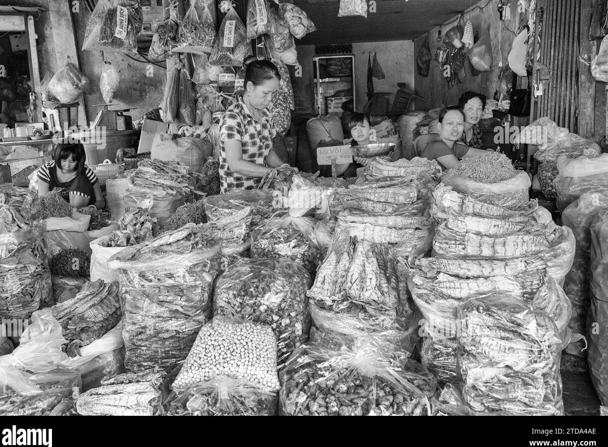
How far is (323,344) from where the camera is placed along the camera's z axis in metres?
1.72

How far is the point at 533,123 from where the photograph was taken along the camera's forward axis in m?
3.20

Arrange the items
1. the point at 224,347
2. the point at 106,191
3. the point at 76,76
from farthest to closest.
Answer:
the point at 76,76 > the point at 106,191 > the point at 224,347

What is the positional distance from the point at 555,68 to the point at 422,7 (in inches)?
85.2

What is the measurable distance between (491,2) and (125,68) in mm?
3896

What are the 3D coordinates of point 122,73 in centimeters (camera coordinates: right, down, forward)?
(-205, -169, 575)

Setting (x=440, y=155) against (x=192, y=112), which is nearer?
(x=440, y=155)

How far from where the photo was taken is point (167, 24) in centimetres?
420

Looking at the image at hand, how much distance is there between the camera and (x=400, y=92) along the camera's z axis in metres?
7.36

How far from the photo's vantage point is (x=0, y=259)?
219 cm

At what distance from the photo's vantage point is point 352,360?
5.16 feet

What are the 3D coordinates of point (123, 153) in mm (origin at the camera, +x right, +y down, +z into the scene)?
(-1625, -631, 4582)

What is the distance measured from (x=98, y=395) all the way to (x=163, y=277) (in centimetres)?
41

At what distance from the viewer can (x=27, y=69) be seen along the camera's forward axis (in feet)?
20.1

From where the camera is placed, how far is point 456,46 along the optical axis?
211 inches

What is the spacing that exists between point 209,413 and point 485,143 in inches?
147

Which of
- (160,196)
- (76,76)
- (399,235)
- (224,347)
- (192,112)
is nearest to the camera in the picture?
(224,347)

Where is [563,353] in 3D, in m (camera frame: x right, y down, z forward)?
(1.06, 0.53, 2.09)

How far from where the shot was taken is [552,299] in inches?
60.7

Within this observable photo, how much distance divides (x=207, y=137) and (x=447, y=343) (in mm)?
3059

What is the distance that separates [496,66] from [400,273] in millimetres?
3550

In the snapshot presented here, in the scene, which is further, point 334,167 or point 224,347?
point 334,167

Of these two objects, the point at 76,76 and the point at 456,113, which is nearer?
the point at 456,113
